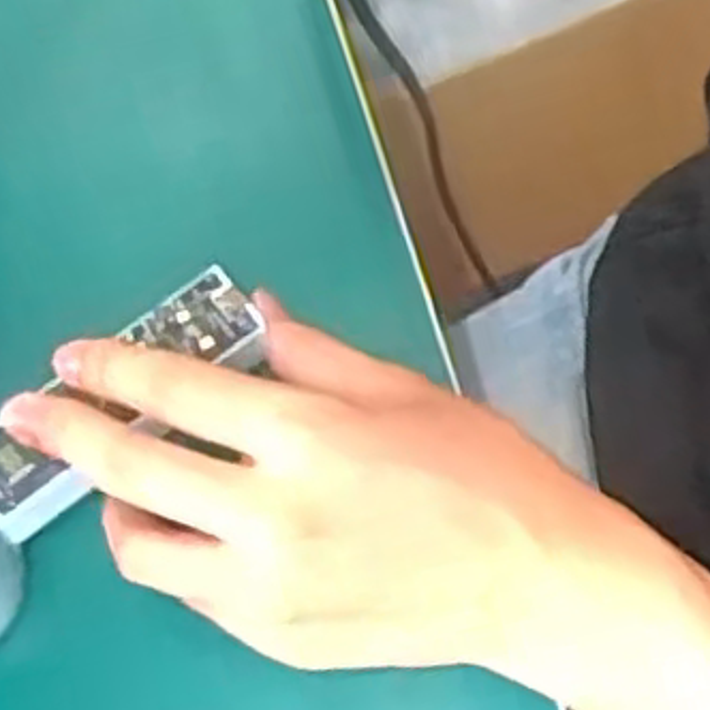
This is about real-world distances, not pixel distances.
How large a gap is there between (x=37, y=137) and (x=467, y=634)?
238 millimetres

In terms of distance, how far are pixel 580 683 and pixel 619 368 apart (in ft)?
0.688

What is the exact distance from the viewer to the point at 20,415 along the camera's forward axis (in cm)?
37.5

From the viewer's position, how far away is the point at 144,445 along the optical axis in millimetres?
354

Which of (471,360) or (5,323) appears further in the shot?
(471,360)

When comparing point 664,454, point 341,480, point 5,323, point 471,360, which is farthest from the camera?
point 471,360

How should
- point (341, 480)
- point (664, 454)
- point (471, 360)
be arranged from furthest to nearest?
point (471, 360)
point (664, 454)
point (341, 480)

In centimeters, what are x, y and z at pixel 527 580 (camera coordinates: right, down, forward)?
(4.6, 6.1, 34.6)

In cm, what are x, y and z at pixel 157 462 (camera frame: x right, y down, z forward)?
(-5.2, 2.9, 35.2)

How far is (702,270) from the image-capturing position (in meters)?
0.536

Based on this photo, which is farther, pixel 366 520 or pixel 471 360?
pixel 471 360

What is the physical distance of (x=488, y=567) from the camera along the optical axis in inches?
13.51

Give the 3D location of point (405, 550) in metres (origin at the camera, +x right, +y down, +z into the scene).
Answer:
(0.013, 0.051, 0.336)

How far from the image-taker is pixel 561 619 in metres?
0.349

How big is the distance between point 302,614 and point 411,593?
30 millimetres

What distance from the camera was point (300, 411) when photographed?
1.111 ft

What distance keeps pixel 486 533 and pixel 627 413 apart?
210 millimetres

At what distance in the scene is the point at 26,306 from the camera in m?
0.467

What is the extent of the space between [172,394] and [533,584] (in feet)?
0.360

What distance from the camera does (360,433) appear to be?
13.36 inches

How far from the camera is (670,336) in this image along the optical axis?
53.5 centimetres

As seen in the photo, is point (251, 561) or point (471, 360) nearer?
point (251, 561)

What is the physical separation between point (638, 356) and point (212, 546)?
25.0 centimetres
